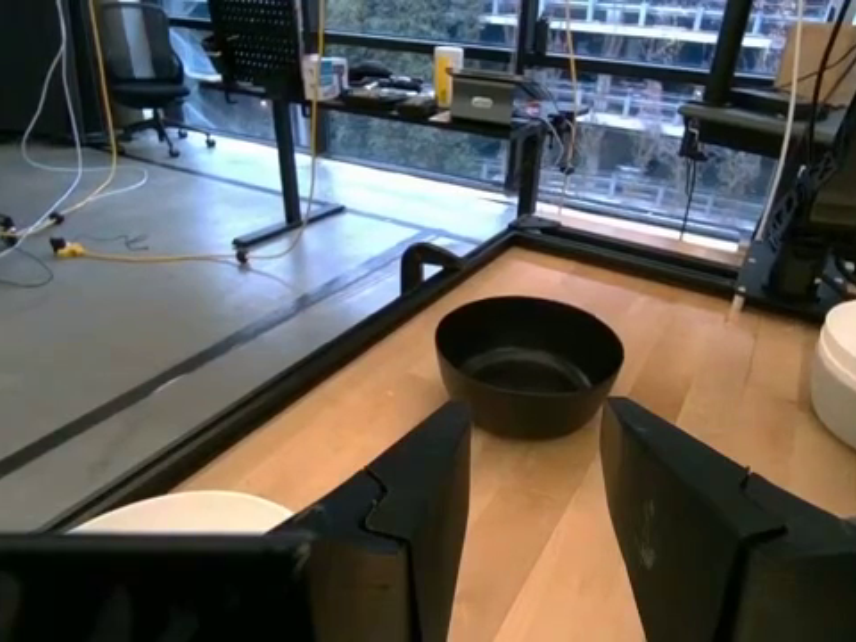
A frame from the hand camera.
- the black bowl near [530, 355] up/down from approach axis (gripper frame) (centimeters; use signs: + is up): -16.1
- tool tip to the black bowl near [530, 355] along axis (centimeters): 41.8
